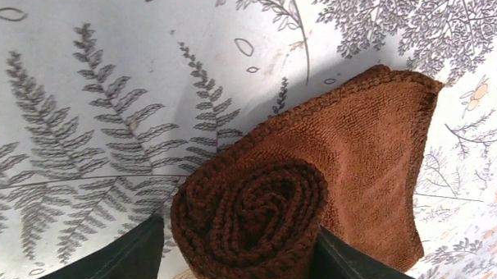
Relative to the end effector, the rust-brown towel seen at (257, 186) falls on the right.
